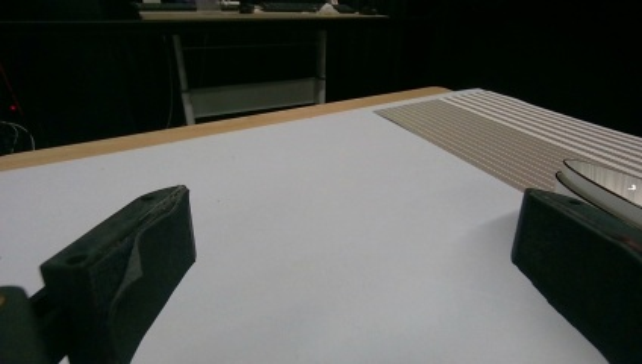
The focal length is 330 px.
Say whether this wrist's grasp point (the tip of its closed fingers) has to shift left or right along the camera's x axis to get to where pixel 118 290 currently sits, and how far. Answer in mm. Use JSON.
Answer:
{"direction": "left", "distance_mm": 47}

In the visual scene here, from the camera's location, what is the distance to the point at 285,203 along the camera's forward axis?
0.312 meters

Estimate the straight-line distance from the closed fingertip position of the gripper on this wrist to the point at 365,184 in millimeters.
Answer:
236

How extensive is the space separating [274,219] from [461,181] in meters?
0.207

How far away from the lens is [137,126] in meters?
1.466

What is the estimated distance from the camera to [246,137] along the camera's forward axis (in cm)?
44.0

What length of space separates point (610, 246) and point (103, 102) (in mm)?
1657

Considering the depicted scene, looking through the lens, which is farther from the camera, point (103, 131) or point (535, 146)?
point (103, 131)

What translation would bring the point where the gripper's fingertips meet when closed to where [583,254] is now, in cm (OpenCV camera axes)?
(4.5, 0.7, -4.6)

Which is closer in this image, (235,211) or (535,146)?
(235,211)

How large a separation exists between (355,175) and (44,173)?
0.333 m

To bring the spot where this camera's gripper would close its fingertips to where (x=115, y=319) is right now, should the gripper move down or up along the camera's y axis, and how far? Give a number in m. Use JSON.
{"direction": "down", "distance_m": 0.017}

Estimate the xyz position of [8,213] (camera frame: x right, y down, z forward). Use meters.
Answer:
(-0.277, 0.027, 0.289)

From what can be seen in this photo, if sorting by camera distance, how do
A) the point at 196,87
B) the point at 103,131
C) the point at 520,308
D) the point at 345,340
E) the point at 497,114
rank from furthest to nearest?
the point at 196,87 → the point at 103,131 → the point at 497,114 → the point at 520,308 → the point at 345,340

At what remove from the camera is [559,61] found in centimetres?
84.0

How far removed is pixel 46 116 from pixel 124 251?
5.656 feet

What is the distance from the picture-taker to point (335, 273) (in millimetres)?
239

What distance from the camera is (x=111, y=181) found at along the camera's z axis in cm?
33.9

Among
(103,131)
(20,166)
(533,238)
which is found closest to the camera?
(533,238)

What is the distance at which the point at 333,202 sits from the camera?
31.6cm

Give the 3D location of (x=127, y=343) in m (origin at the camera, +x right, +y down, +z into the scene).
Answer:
(-0.037, 0.031, 0.062)

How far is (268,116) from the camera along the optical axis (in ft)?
1.702

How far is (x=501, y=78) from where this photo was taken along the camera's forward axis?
3.326 ft

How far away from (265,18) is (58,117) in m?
0.972

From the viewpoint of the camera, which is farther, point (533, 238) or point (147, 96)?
point (147, 96)

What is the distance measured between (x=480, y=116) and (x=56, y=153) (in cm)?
60.0

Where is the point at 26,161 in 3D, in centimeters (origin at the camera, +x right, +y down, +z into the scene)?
(-35.0, -2.5, 38.7)
